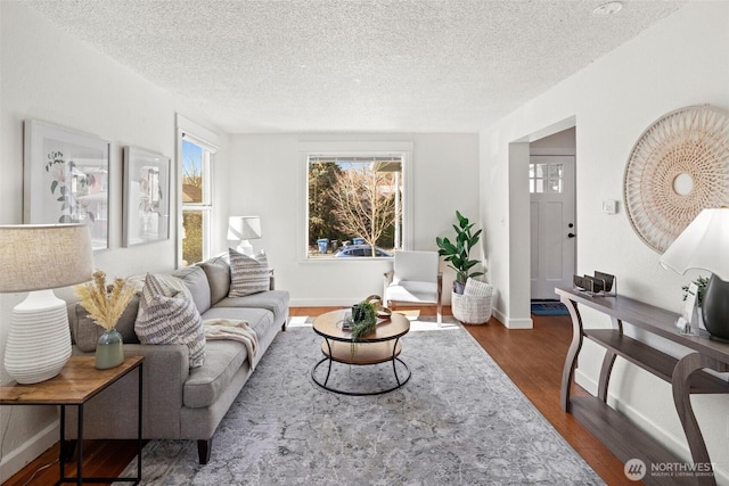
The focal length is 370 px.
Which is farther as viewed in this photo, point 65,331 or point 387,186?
point 387,186

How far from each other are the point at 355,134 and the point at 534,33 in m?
3.11

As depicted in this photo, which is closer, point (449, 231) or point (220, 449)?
point (220, 449)

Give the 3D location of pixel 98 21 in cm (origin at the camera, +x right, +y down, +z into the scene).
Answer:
(-159, -132, 221)

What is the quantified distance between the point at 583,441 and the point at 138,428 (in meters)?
2.51

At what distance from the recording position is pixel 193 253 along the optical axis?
4.45 metres

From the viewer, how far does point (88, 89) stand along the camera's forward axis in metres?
2.51

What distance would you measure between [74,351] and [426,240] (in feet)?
13.7

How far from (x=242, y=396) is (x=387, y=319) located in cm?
128

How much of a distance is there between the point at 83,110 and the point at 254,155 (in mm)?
2851

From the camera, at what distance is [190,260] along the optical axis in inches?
172

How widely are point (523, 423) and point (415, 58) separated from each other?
2.61 metres

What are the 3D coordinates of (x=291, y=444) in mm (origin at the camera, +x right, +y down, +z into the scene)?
(-426, 1169, 2145)

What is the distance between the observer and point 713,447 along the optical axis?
1.84 metres

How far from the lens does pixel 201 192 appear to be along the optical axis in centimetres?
466

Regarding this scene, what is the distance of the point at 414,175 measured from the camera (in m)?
5.28

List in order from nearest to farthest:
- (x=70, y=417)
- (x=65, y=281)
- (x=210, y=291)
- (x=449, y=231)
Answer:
(x=65, y=281) < (x=70, y=417) < (x=210, y=291) < (x=449, y=231)

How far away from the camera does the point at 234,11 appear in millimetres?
2113

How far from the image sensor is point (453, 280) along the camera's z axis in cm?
527

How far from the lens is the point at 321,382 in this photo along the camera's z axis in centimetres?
291

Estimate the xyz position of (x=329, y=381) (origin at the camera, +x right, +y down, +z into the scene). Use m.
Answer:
(-0.28, 1.11, 2.95)

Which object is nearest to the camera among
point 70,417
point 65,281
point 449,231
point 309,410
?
point 65,281

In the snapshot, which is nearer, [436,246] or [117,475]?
[117,475]
